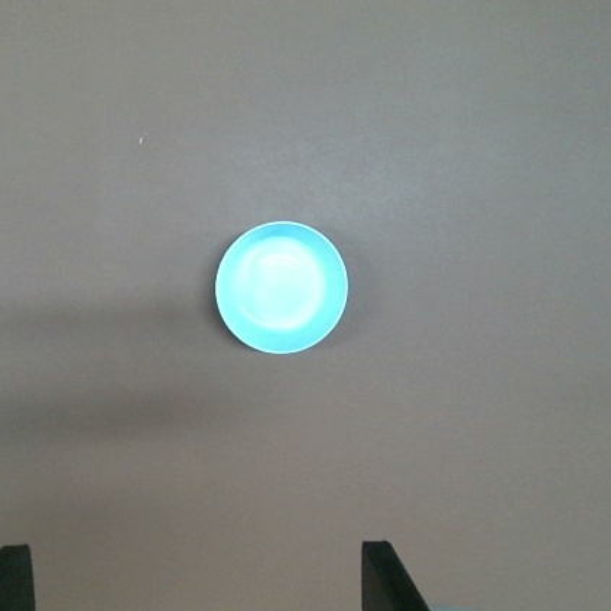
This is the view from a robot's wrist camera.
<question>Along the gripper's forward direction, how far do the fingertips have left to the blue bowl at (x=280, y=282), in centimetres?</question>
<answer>39.1 cm</answer>
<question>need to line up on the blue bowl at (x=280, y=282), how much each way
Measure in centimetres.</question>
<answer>5.9 cm to the right, 8.0 cm up</answer>
